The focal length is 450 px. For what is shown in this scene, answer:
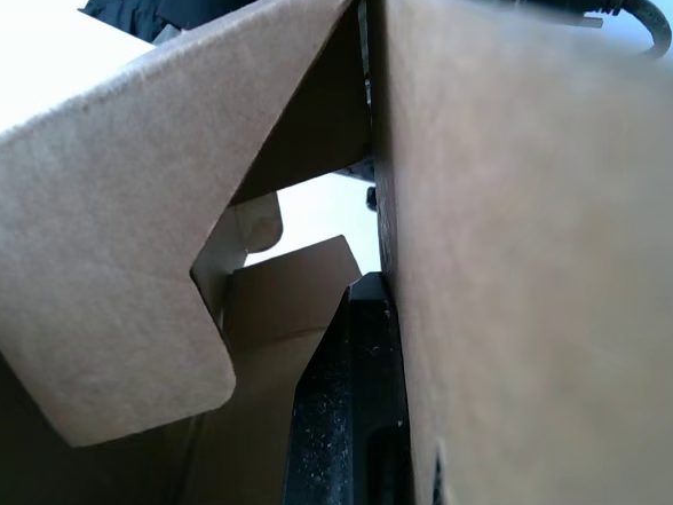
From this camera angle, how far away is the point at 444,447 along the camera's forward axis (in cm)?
6.4

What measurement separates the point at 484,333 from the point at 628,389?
0.058ft

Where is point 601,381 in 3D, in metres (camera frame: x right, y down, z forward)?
(0.025, 0.012, 0.042)

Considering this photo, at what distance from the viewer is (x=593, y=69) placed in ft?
0.151

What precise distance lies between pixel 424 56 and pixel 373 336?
4.3 centimetres

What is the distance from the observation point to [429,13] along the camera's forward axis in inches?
2.48

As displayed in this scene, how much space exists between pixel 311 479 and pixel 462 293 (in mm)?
32

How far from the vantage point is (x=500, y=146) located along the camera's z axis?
0.168 ft

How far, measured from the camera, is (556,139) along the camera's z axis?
4.5 cm

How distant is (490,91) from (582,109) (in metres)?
0.011

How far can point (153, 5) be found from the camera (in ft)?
2.642

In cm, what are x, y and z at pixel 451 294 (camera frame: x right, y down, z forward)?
(1.7, 0.6, 6.5)

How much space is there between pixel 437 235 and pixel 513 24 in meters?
0.030

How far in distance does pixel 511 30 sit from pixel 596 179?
21mm

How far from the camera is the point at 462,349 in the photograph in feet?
0.198

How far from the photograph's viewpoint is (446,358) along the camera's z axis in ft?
0.214

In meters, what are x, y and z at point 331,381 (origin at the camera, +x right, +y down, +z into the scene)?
(-0.001, 0.019, 0.066)

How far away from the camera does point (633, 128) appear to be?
4.3 centimetres
